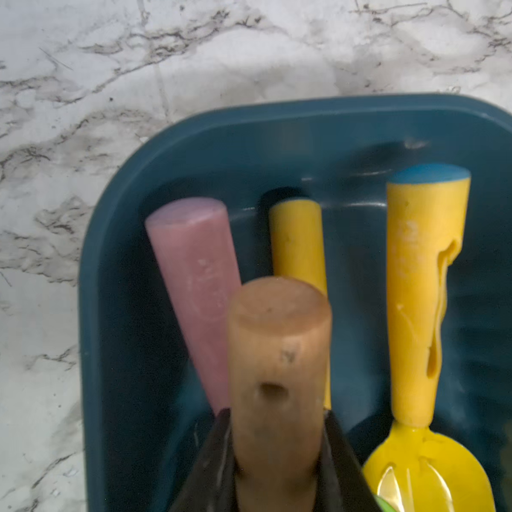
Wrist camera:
Input: How would you describe where the yellow shovel at column 423, row 472 is, relative to the fingers, on all three gripper axes? A rough figure will do.
Output: 69 millimetres right / 52 millimetres down / 14 millimetres forward.
